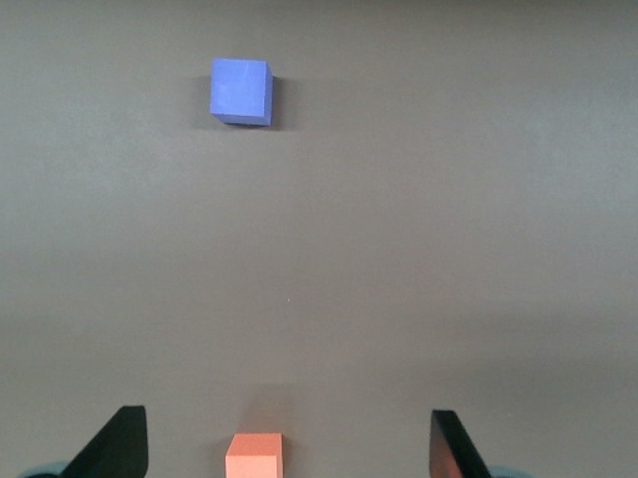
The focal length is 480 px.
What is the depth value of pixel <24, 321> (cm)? The camera is 61.3 centimetres from pixel <24, 321>.
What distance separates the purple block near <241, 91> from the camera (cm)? 53.2 centimetres.
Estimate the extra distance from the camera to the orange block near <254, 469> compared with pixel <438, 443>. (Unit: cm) By about 42.9 centimetres.
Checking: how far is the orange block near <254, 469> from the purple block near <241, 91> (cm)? It's about 43.8 centimetres.
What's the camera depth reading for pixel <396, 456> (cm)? I'd say 62.0 centimetres.
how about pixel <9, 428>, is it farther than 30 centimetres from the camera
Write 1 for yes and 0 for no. 1
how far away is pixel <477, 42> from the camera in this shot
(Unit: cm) Looks like 58.0 centimetres.
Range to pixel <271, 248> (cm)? About 60.2 centimetres.
